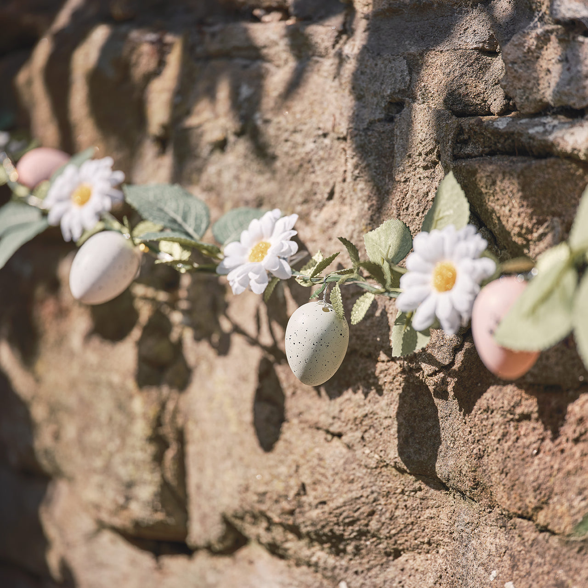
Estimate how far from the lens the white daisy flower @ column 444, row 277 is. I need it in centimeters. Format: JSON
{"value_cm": 31.8}

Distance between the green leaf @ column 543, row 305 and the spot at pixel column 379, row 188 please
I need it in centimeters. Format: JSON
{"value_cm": 13.0}

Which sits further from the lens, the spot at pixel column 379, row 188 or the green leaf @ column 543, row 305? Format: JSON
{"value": "spot at pixel column 379, row 188"}

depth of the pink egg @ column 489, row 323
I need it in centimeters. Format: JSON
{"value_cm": 31.3}

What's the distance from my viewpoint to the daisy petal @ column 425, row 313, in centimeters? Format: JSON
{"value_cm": 31.8}

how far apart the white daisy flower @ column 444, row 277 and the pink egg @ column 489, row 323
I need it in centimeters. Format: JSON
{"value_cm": 2.4}

